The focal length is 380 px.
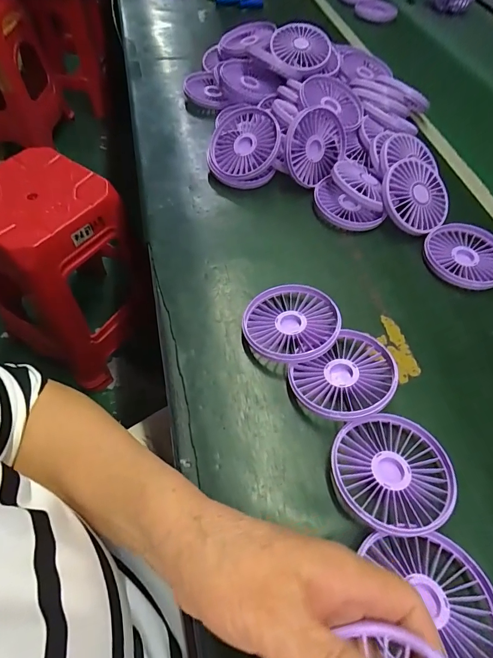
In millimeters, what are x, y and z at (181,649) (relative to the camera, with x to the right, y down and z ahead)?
(-46, 228, 273)

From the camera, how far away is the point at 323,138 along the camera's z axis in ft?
1.542

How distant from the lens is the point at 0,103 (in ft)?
4.127

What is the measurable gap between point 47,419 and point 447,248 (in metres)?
0.426

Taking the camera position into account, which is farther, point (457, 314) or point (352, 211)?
point (352, 211)

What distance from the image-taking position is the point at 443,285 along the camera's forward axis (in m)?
0.405

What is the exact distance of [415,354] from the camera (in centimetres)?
36.1

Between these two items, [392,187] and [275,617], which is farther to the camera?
[392,187]

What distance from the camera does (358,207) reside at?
18.22 inches

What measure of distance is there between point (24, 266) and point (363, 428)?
747mm

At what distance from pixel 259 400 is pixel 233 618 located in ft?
0.626

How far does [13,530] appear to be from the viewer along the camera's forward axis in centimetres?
18.1

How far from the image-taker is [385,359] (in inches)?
13.16

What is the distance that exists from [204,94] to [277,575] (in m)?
0.653

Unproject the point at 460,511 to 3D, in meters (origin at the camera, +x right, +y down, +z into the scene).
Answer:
(0.161, 0.138, 0.289)

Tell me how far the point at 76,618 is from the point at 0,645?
0.036 m

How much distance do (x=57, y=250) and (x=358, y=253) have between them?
2.008ft

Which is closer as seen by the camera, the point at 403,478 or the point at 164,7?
the point at 403,478

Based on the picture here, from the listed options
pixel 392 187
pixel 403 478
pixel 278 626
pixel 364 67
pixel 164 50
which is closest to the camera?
pixel 278 626

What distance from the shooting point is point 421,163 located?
0.454 m

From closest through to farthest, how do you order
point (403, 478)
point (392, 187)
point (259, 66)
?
point (403, 478), point (392, 187), point (259, 66)

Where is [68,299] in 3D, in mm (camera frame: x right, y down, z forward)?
(-415, -68, 893)

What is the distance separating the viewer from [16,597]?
0.536 ft
